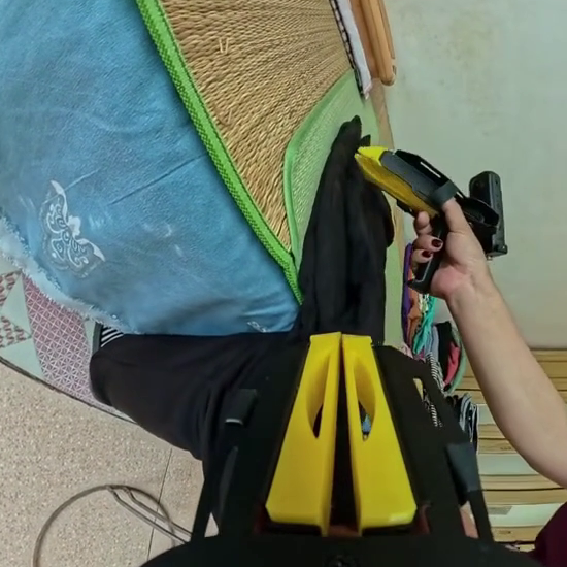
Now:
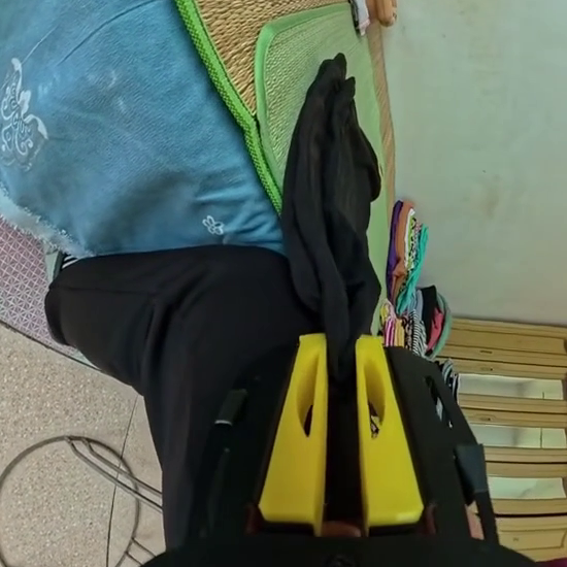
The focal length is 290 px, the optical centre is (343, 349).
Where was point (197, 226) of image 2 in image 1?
[242, 326]
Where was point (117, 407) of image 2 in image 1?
[154, 457]
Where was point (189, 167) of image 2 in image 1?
[239, 296]
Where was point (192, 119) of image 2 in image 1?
[240, 262]
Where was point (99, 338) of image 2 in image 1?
[160, 419]
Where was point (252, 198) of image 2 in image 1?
[289, 312]
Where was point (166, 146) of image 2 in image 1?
[219, 282]
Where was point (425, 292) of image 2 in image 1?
[440, 328]
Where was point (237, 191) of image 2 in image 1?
[278, 308]
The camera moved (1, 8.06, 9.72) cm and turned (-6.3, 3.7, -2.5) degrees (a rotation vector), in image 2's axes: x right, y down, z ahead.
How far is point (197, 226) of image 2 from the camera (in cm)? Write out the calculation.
Same point in image 1: (242, 326)
Lens distortion: too large to triangulate
Depth ≈ 36.7 cm
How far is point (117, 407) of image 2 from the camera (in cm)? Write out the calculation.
Same point in image 1: (154, 457)
Lens distortion: too large to triangulate
Depth ≈ 93.9 cm
